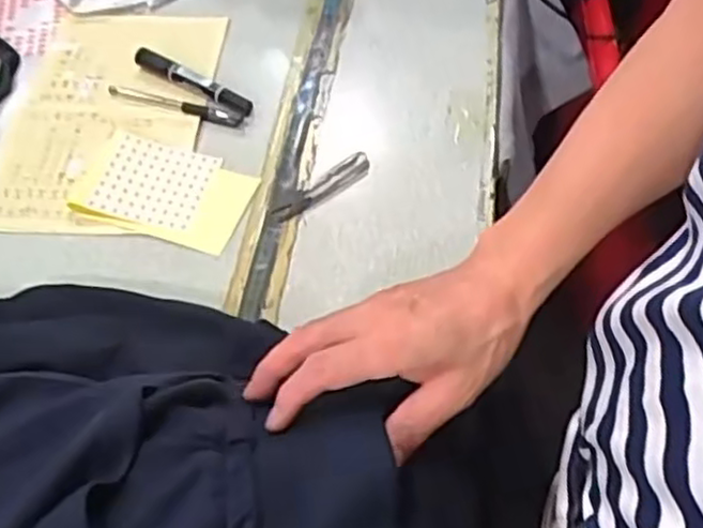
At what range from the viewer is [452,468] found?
0.44 metres

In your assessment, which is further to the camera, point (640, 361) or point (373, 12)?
point (373, 12)

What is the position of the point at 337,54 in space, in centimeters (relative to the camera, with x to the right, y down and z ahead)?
(-1.5, -22.1, 80.3)

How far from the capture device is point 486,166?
687mm

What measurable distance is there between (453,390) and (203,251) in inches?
12.29

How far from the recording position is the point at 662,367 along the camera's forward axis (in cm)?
30.3

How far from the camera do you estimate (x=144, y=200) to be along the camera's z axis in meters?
0.69

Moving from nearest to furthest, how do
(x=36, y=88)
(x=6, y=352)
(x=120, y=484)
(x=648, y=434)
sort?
(x=648, y=434) < (x=120, y=484) < (x=6, y=352) < (x=36, y=88)

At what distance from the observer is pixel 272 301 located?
63.0cm

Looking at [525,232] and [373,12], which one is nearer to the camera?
[525,232]

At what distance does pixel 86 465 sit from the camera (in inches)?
14.53

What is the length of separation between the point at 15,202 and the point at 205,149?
180 mm

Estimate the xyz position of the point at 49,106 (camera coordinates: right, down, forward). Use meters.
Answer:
(-0.301, -0.157, 0.764)

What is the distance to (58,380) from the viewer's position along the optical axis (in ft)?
1.47

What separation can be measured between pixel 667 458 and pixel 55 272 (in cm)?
52.7

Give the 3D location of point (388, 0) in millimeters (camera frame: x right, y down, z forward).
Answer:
(42, -294, 847)

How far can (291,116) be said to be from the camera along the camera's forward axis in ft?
2.45

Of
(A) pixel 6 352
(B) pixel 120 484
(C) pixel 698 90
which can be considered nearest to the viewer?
(B) pixel 120 484

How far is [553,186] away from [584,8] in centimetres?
66.4

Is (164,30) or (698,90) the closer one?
(698,90)

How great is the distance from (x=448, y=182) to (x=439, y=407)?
30.3 cm

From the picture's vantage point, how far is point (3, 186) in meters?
0.71

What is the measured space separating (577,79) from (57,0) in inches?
25.39
